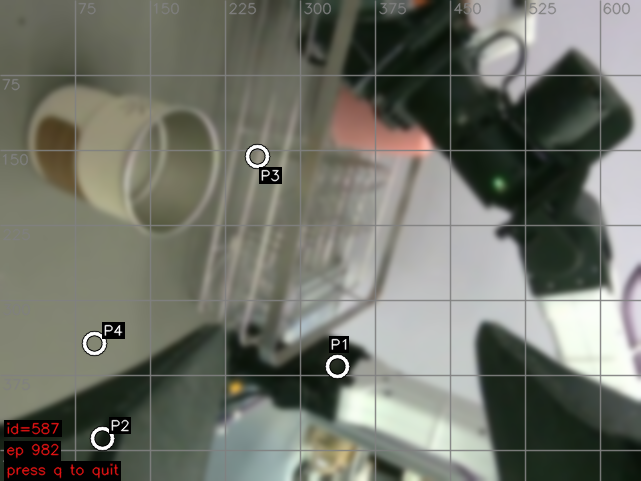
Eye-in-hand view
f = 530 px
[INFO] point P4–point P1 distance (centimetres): 25.2
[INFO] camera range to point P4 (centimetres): 41.9
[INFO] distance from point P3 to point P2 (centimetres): 47.4
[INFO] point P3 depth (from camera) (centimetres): 53.7
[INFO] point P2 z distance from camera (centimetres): 7.7
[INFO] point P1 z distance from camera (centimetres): 56.8
